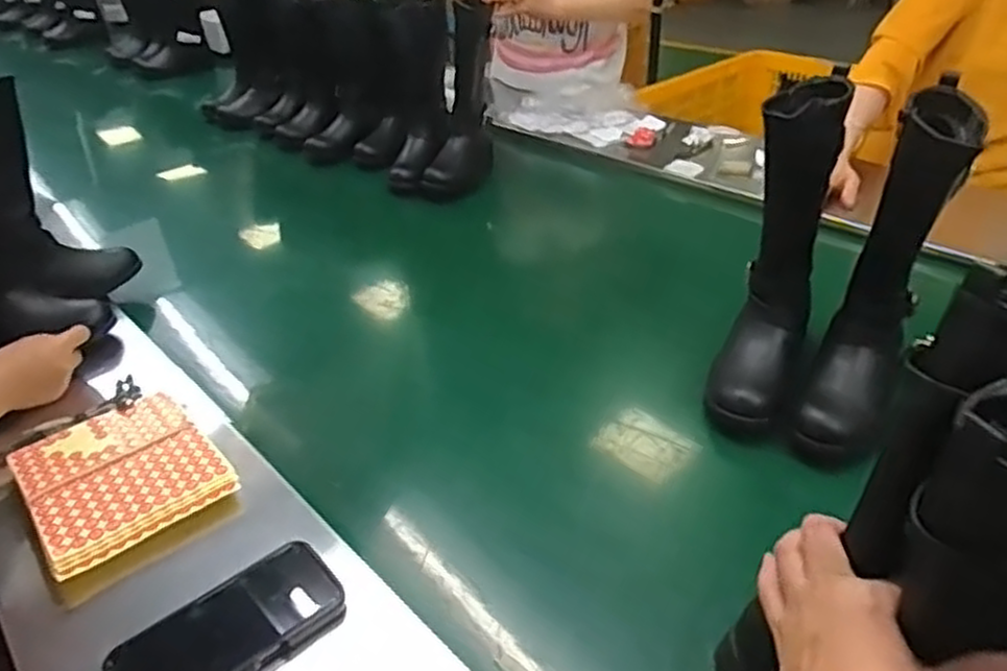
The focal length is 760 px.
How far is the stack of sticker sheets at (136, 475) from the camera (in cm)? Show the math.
Edges: (40, 549), (230, 462)
Physical size ≈ 19.7 cm
Apparent size = √((230 - 40)² + (549 - 462)²) = 209 px
Distance from the camera = focal length · physical size / apparent size = 760 · 19.7 / 209 = 71.6 cm
